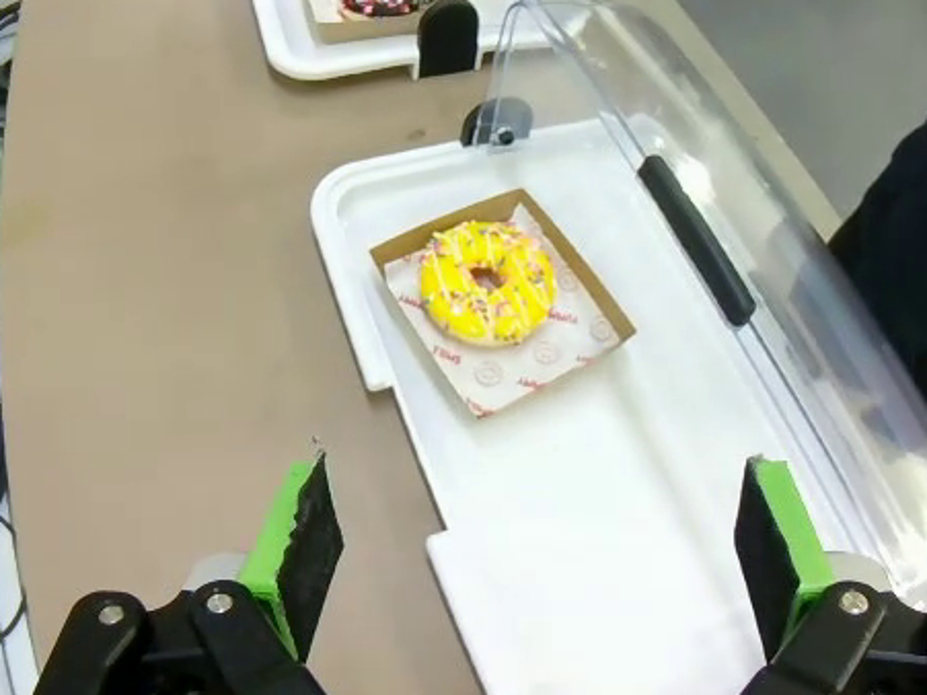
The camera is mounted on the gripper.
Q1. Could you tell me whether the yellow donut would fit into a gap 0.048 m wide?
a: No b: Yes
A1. a

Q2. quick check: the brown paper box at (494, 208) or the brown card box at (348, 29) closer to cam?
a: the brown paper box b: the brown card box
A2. a

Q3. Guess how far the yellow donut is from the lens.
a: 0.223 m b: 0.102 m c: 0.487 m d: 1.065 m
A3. c

